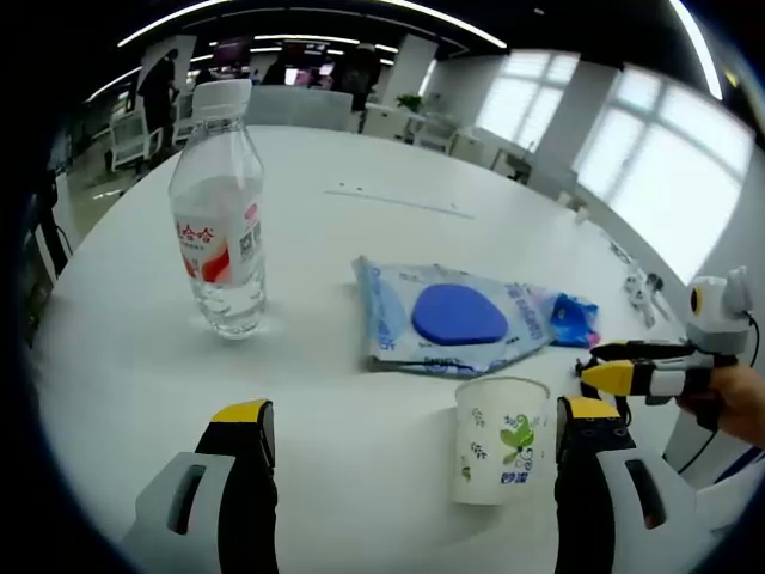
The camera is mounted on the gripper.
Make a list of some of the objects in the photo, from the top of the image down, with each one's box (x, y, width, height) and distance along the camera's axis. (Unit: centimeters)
clear plastic water bottle: [170, 79, 95, 259]; 9.0 cm
white chair: [244, 85, 109, 47]; 68.7 cm
green potted plant: [397, 93, 26, 21]; 272.6 cm
white chair: [361, 106, 49, 35]; 254.0 cm
white chair: [414, 118, 44, 36]; 263.0 cm
white chair: [451, 133, 34, 32]; 281.4 cm
blue wet wipes pack: [353, 257, 199, 121]; 23.8 cm
white paper cup: [453, 377, 97, 128]; 12.9 cm

